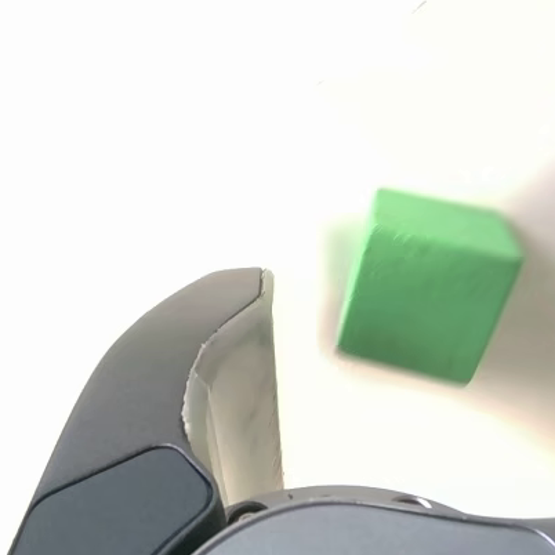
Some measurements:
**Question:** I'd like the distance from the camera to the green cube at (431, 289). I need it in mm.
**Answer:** It's roughly 143 millimetres from the lens.

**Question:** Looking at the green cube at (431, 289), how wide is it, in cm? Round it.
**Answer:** That'd be about 4 centimetres.

